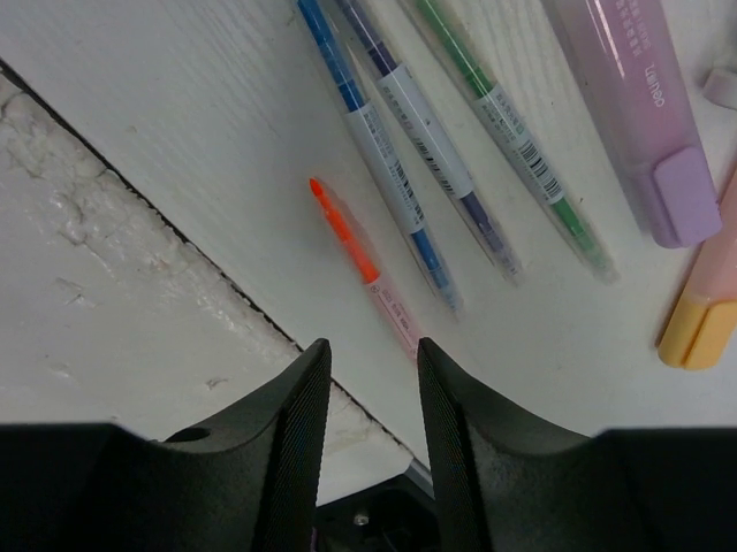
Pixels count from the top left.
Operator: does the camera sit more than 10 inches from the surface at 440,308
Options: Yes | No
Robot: No
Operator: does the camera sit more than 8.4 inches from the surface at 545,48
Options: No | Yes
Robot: No
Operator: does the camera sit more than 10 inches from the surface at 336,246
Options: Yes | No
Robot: No
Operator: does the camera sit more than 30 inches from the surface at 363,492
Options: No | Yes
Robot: No
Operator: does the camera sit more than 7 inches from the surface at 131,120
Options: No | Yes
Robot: No
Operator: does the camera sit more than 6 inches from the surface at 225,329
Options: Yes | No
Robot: Yes
